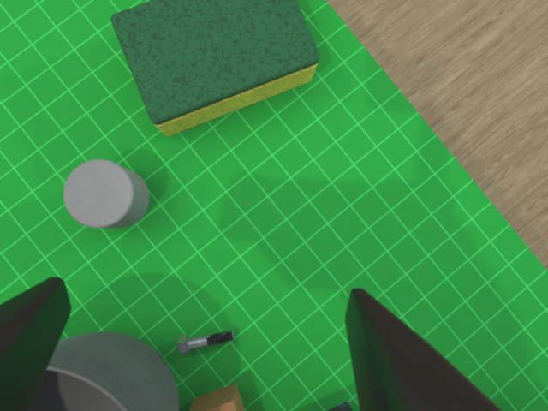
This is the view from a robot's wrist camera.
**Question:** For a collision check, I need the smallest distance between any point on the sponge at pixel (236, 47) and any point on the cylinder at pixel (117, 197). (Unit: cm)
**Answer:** approx. 3 cm

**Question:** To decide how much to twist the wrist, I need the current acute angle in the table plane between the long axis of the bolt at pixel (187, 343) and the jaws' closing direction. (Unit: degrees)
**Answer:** approx. 13 degrees

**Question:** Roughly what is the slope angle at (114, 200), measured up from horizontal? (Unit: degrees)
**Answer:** approx. 0 degrees

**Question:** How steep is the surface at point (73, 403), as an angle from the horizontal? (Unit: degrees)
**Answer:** approx. 0 degrees

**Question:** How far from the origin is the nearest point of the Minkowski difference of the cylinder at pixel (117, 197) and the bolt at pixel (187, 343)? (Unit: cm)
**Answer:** approx. 6 cm

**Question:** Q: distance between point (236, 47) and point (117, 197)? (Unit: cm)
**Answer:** approx. 9 cm

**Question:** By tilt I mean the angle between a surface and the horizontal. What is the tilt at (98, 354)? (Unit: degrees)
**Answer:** approx. 87 degrees

